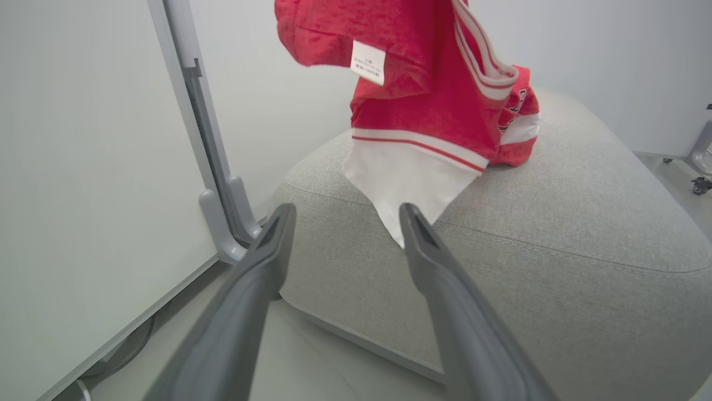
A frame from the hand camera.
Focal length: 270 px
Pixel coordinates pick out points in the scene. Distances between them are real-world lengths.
The spot at pixel column 645, row 269 and the spot at pixel column 386, row 352 are 33.5cm apart.
In the depth comparison of the spot at pixel column 329, row 210 and the spot at pixel column 645, row 269, the closer one is the spot at pixel column 645, row 269.
From where the picture was taken, the spot at pixel column 610, row 275 is about 24.1cm away.
Relative to the camera, the spot at pixel column 123, row 269 sits at a depth of 47.8cm.
Looking through the camera, the spot at pixel column 503, row 307 is about 28.0cm away.
The camera sees the spot at pixel column 386, row 352 at a depth of 41.9cm.
The spot at pixel column 517, row 206 has a depth from the camera of 29.6cm.
In the real scene, the spot at pixel column 503, row 307 and the spot at pixel column 123, row 269 are separated by 60.9cm, point to point.
